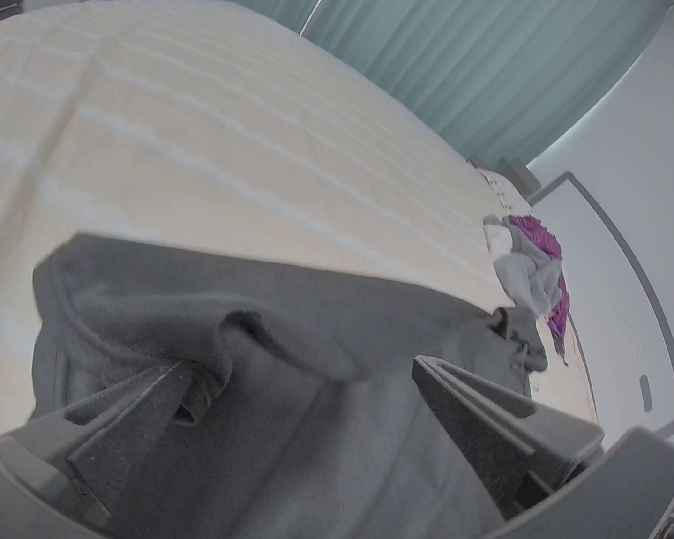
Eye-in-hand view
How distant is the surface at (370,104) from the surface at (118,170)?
Going straight from the surface at (118,170) to the surface at (370,104) covers 25.1 inches.
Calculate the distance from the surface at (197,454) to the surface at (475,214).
The estimated distance from the surface at (475,214) to the surface at (197,454) is 26.6 inches.
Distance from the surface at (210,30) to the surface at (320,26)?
The surface at (320,26) and the surface at (210,30) are 38.6 inches apart.
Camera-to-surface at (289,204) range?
The camera depth at the surface at (289,204) is 7.5 inches.
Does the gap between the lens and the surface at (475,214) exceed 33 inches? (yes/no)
No.
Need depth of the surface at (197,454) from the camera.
The distance from the camera to the surface at (197,454) comes out to 3.1 inches.
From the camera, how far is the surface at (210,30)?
The surface at (210,30) has a depth from the camera of 11.8 inches.
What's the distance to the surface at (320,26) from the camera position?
The camera sees the surface at (320,26) at a depth of 34.7 inches.
